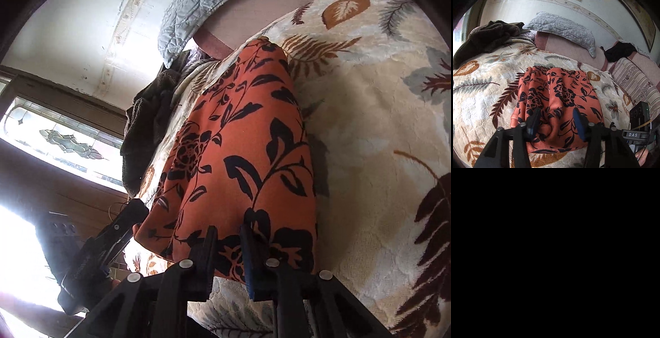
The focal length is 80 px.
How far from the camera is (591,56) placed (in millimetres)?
630

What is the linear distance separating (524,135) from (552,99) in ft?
0.35

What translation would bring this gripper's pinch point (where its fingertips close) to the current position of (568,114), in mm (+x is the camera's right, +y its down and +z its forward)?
(25, 19, 27)

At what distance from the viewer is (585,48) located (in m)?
0.58

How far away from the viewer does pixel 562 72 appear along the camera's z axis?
25.0 cm

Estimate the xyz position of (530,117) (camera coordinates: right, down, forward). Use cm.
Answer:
(-3.0, 3.5, 8.8)

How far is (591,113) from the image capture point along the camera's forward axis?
0.17m

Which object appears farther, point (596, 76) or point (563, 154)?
point (596, 76)

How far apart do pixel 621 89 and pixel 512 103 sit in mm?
888

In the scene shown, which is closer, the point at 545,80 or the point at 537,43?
the point at 545,80

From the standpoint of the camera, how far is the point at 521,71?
0.890 feet

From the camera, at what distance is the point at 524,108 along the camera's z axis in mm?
139

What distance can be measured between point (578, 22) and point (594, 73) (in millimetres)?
622

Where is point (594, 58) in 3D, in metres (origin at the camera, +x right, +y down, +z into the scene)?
(0.367, -0.290, 0.648)

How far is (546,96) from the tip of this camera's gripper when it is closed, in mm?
57

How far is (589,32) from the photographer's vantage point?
546mm

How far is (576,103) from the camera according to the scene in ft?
0.61

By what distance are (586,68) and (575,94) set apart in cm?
42.2

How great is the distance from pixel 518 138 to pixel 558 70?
226 mm

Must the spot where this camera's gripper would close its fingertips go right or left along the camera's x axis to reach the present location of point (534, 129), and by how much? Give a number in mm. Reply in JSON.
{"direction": "left", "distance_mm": 23}

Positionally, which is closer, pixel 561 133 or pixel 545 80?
pixel 561 133

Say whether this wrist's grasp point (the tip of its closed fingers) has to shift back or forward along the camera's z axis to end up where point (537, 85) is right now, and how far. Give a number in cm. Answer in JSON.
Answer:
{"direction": "forward", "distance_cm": 5.8}

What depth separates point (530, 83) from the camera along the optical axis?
18.5 cm

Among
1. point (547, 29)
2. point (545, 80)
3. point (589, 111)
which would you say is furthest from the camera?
point (547, 29)

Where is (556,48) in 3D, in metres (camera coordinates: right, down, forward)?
(0.003, -0.317, 0.567)

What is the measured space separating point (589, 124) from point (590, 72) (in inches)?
21.02

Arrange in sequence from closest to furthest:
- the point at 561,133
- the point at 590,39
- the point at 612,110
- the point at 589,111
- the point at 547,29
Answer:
the point at 561,133 < the point at 589,111 < the point at 612,110 < the point at 547,29 < the point at 590,39
